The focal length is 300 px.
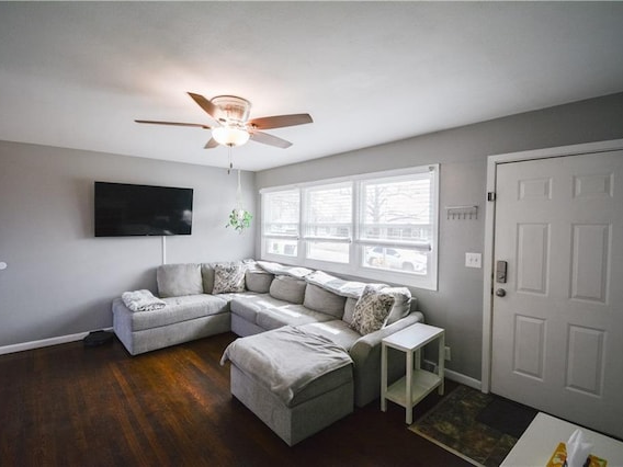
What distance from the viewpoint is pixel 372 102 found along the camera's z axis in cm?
228

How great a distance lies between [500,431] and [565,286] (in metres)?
1.19

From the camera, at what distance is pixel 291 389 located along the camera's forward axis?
1961 mm

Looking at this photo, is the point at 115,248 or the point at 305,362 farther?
the point at 115,248

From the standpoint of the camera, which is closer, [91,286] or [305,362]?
[305,362]

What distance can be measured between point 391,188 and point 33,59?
121 inches

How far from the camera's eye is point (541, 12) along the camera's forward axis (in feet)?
4.33

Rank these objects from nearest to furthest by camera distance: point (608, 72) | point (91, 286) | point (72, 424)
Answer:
point (608, 72), point (72, 424), point (91, 286)

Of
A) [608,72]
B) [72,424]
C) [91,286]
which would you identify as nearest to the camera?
[608,72]

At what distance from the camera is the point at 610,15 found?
1.35m

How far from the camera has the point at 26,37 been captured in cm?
146

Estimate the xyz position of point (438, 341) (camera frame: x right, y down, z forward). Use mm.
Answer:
(1229, 1051, 2931)

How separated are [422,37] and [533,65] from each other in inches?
30.7

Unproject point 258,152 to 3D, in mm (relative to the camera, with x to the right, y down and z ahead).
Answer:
(-704, -1061, 3912)

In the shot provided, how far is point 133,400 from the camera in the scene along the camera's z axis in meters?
2.53

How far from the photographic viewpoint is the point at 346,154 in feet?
12.6

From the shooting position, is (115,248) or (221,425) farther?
(115,248)

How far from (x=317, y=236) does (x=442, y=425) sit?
8.77ft

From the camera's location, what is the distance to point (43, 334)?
356 cm

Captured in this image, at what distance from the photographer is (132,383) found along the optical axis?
280 cm

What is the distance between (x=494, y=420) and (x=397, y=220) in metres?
1.94

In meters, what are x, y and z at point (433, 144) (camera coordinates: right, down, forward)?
(1.22, -0.89, 3.01)

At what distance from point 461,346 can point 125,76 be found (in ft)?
11.3
